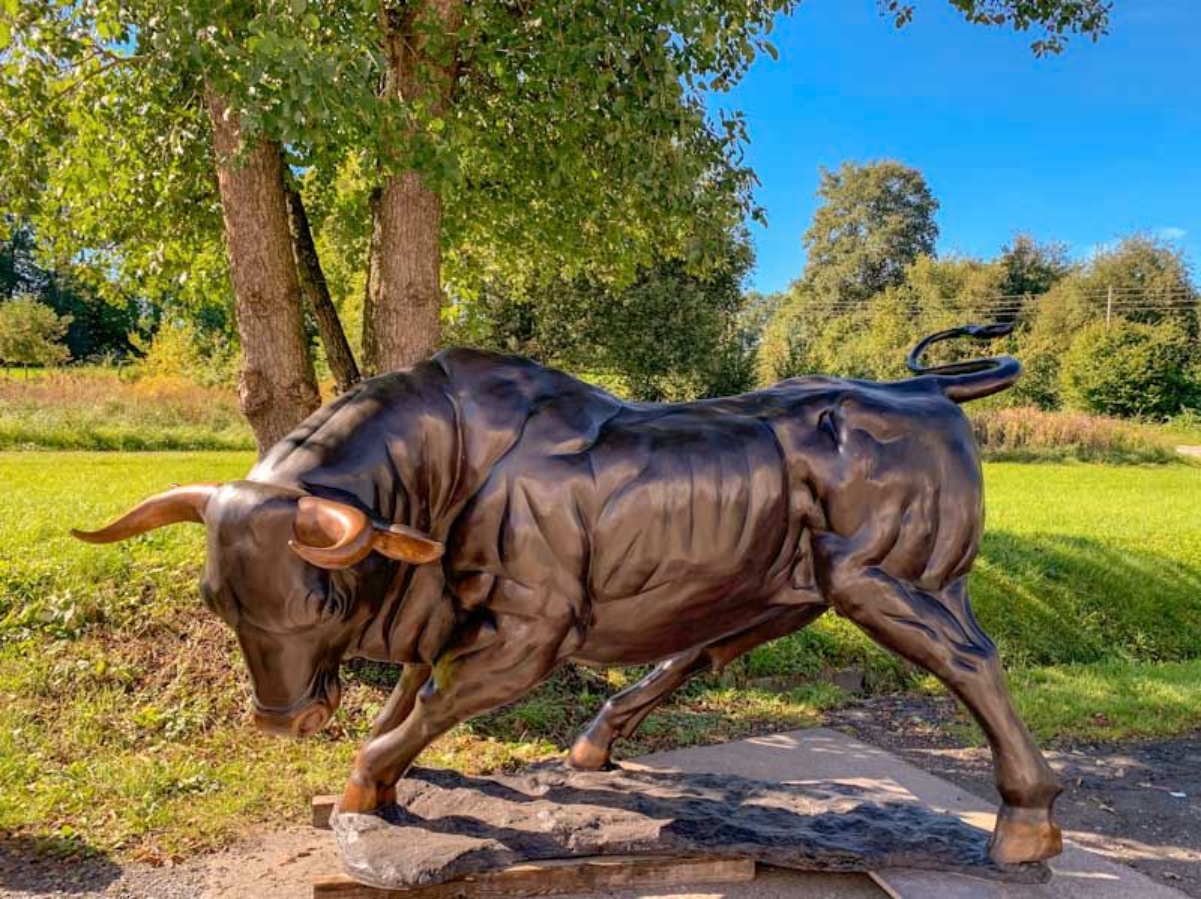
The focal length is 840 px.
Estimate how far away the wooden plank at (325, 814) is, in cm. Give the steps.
Edge pixels: (324, 794), (324, 829)
Actual span ≈ 14.0 cm
Apparent span = 829 − 794 = 35 px
Depth = focal length × actual span ÷ apparent span = 840 × 14.0 ÷ 35 = 336.0 cm
